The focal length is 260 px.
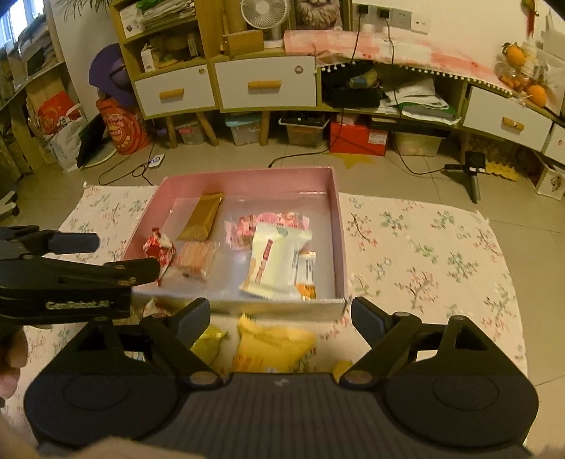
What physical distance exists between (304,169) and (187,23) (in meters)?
0.905

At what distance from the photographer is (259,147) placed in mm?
1081

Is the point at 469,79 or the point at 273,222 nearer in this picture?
the point at 273,222

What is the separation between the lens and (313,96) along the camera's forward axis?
841 mm

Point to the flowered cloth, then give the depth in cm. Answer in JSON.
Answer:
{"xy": [424, 254], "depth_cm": 29.6}

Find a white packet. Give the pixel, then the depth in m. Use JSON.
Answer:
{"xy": [274, 263], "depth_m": 0.268}

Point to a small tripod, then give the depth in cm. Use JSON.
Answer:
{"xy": [471, 173], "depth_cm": 75.4}

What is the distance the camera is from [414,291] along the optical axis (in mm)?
266

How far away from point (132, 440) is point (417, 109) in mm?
1022

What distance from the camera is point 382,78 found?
0.778 metres

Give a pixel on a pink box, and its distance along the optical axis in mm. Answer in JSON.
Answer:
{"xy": [340, 244], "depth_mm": 269}

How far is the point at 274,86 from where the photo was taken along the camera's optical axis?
83.0cm

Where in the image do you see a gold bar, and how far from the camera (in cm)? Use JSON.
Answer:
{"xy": [201, 219], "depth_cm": 33.7}

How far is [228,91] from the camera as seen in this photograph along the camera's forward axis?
0.873 metres

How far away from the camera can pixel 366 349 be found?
23.2 centimetres

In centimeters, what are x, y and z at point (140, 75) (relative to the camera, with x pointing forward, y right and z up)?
(85.0, -59.8, 70.9)

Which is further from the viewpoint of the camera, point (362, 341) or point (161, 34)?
point (161, 34)

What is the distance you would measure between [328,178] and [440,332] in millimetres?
303

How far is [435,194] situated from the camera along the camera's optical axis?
82.2 cm

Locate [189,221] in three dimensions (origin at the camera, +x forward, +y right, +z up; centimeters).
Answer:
(34.1, -12.2, 2.5)

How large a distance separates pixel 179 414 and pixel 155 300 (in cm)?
22.9

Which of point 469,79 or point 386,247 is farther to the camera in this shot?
point 469,79

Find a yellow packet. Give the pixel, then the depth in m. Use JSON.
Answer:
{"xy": [272, 348], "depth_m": 0.206}
